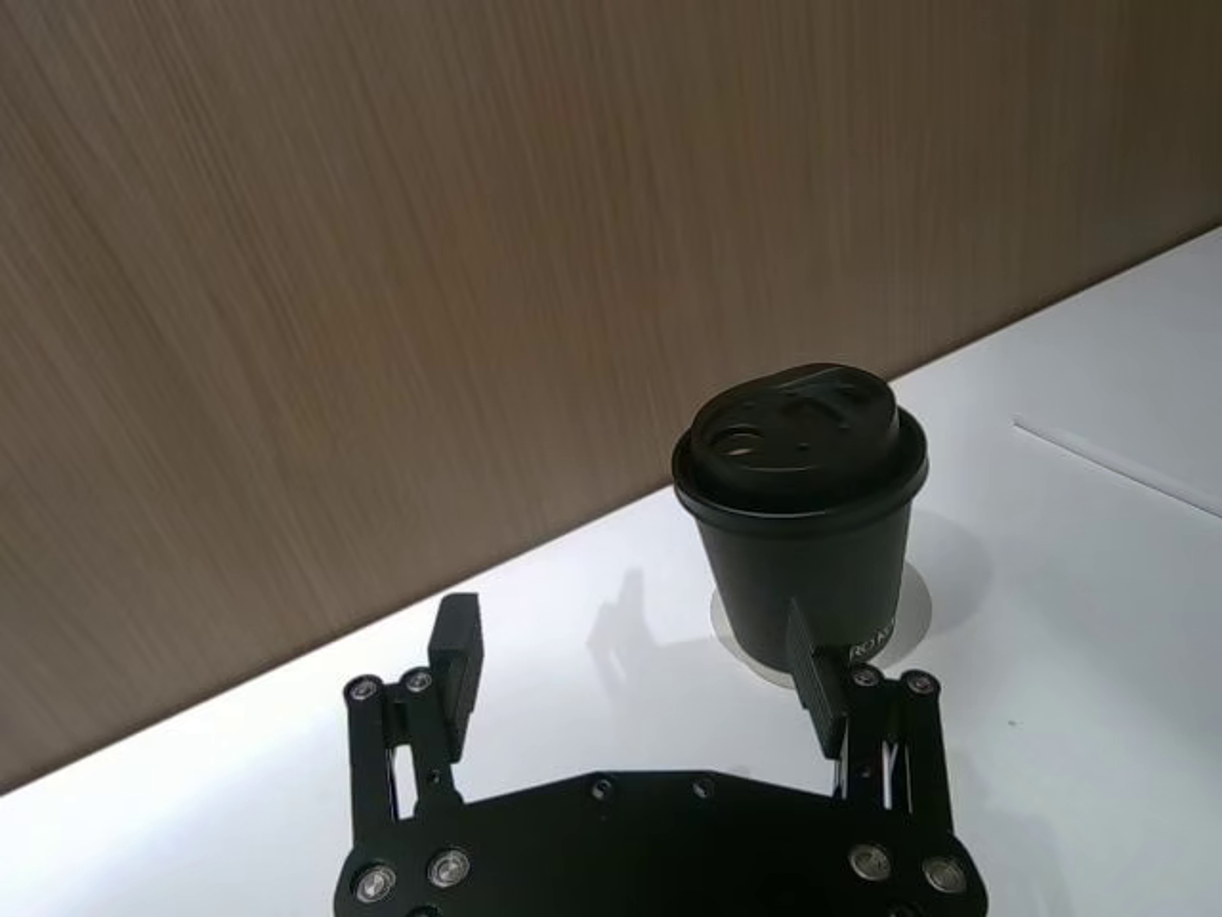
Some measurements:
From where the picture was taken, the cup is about 0.23 meters away.
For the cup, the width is 0.08 meters.
